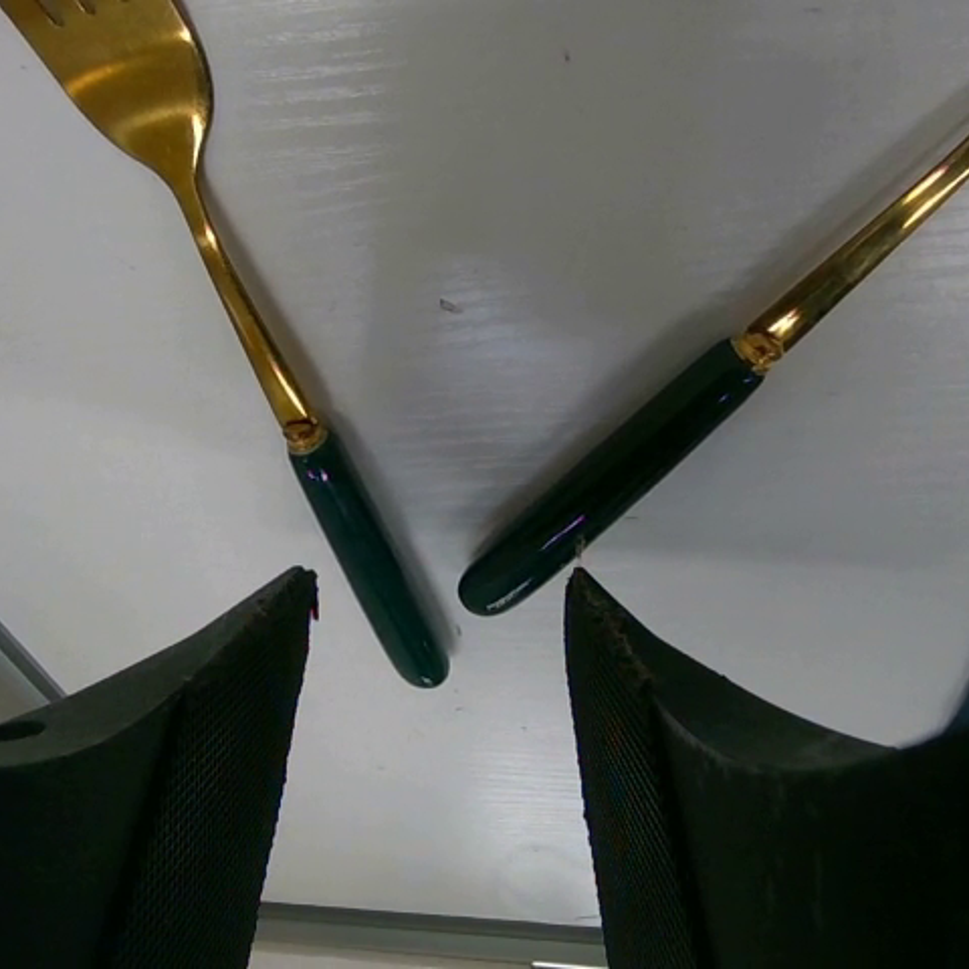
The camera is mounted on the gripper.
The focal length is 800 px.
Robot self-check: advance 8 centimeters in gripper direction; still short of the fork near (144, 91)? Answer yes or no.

No

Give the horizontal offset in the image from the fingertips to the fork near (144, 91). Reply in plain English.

It's 4.2 centimeters to the left.

